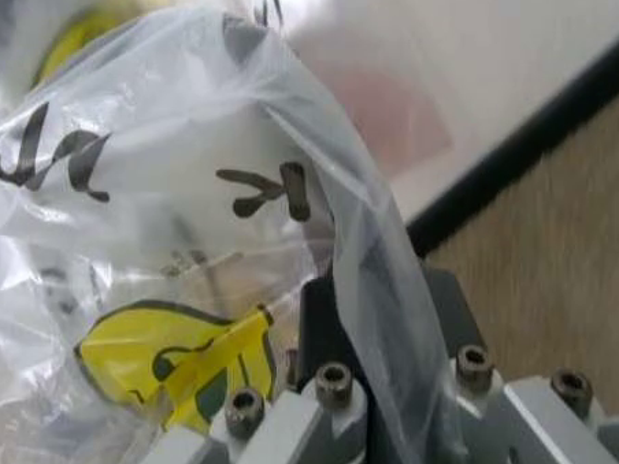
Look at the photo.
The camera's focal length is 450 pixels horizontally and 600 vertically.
How far is the point at (611, 186) from where the picture was taken?
around 44.4 cm
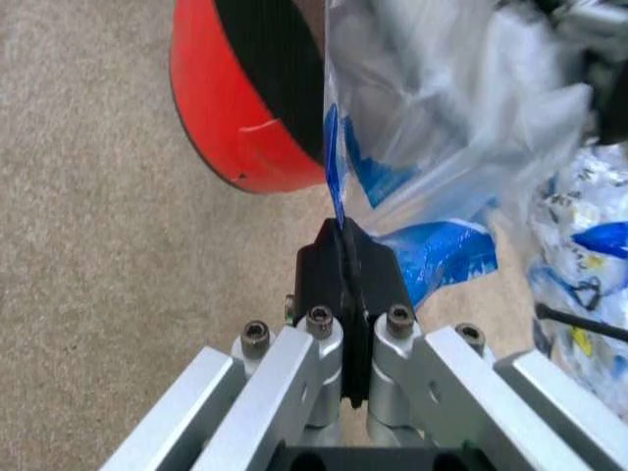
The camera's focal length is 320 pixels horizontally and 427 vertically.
How far is the point at (138, 391) from where the picture was taken?
around 33.3 cm
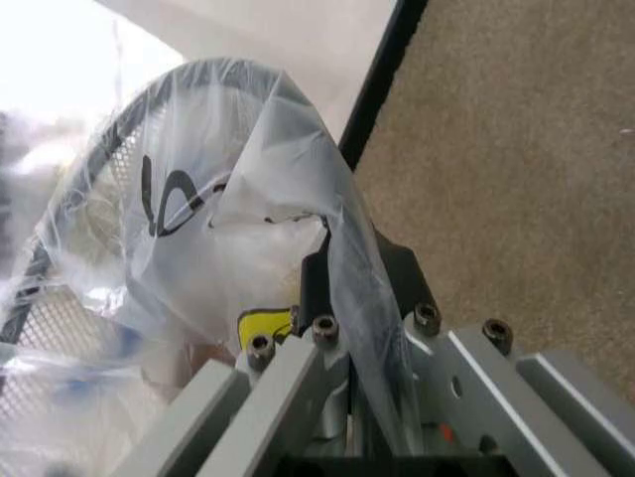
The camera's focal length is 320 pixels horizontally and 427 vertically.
How far is the point at (433, 330) from where the picture was taken?
around 9.1 cm
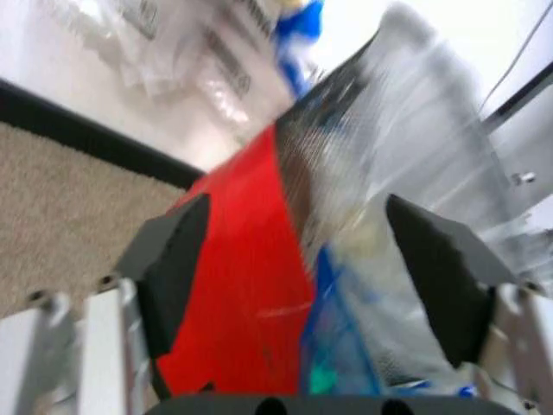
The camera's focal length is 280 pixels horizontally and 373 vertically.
How far is the point at (265, 92) from where the picture was taken?
around 40.2 cm
